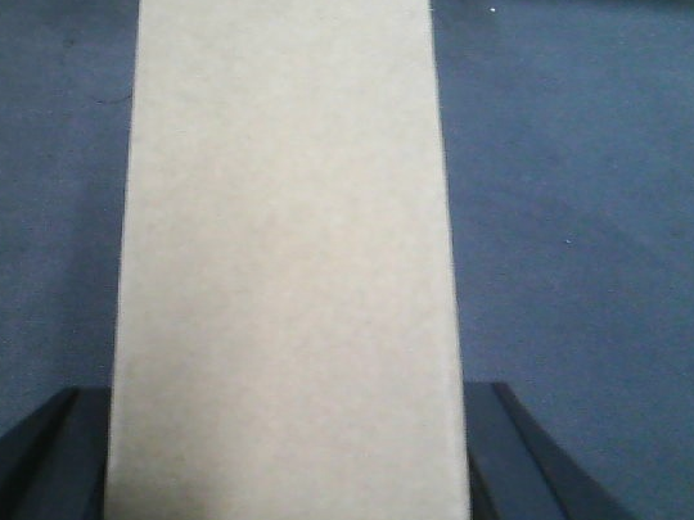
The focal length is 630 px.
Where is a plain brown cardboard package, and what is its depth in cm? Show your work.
Position in the image: (287, 221)
Edge pixels: (121, 272), (453, 272)
Size in the image = 453 − 121 = 332 px
Actual size ≈ 4.6 cm
Depth = focal length × actual size ÷ size in the image = 630 × 4.6 ÷ 332 = 8.7 cm
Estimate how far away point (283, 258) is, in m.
0.089
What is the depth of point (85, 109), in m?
0.579
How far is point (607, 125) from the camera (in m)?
0.637
